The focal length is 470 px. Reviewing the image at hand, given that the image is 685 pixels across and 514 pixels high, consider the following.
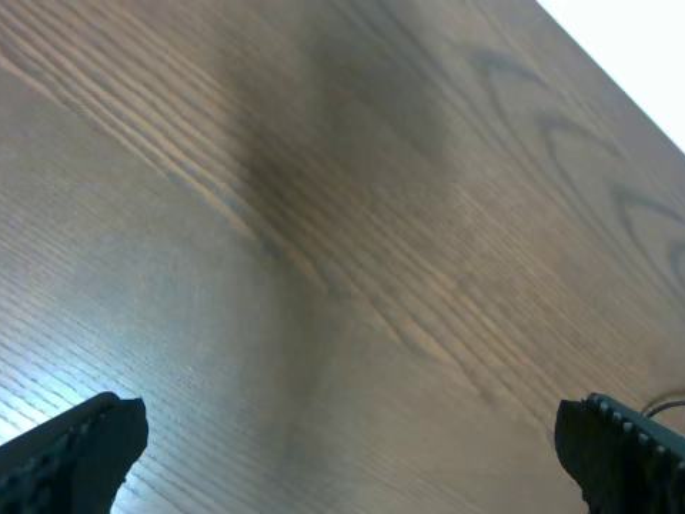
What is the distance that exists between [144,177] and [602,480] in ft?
1.02

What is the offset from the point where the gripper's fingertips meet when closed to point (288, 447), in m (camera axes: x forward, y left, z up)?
(0.241, 0.040, -0.104)

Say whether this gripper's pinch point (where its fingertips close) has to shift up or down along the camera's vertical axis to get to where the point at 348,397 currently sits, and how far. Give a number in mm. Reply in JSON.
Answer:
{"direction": "down", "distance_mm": 73}

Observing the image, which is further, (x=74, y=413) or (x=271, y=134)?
(x=271, y=134)

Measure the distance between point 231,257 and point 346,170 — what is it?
111 mm

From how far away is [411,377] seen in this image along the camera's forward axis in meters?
0.37

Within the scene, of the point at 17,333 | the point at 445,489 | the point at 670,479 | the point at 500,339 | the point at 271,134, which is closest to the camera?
the point at 670,479

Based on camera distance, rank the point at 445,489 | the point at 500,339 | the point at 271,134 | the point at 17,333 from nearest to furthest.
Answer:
1. the point at 17,333
2. the point at 271,134
3. the point at 445,489
4. the point at 500,339

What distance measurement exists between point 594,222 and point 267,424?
1.168ft

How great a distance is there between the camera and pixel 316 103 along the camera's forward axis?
36.2 cm

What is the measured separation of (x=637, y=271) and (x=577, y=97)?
18.6 centimetres

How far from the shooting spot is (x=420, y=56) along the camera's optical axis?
0.40 meters

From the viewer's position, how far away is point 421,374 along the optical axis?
37.4 cm

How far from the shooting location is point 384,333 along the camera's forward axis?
1.203 ft

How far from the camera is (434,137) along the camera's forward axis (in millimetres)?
395

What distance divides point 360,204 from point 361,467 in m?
0.20

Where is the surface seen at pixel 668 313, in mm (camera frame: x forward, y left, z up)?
(470, -340, -59)

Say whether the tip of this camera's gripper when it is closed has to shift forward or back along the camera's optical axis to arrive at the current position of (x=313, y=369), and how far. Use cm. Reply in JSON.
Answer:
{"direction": "forward", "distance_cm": 25.1}

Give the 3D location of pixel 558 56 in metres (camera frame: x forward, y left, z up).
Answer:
(0.447, -0.213, 0.197)

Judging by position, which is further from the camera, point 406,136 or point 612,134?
point 612,134

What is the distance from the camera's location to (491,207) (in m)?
0.41

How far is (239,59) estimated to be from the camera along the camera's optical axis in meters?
0.34

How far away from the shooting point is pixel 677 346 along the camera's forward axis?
471 mm

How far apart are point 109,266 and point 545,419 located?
0.38m

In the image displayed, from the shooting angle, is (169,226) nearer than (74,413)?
No

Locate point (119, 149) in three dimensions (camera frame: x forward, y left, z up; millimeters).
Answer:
(315, 150, 73)

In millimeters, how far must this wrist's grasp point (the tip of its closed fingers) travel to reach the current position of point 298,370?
255
